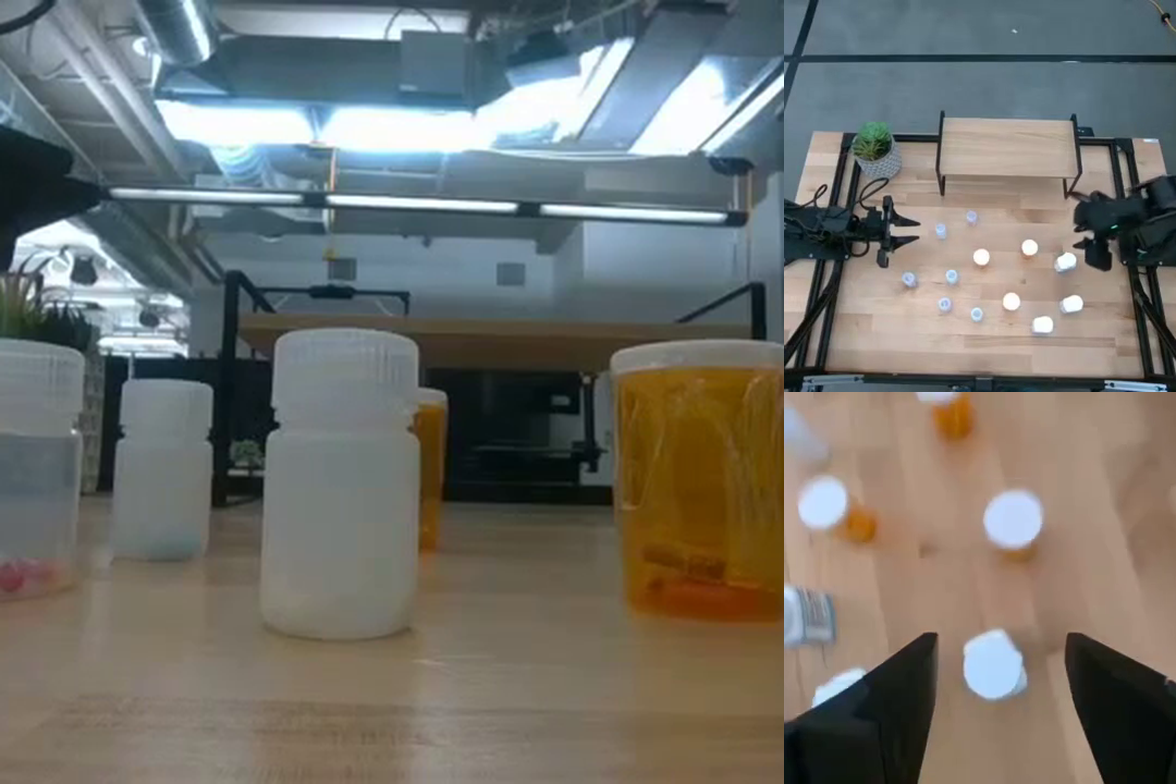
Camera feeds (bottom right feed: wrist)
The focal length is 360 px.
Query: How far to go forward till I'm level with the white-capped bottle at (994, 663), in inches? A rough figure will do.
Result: approx. 4 in
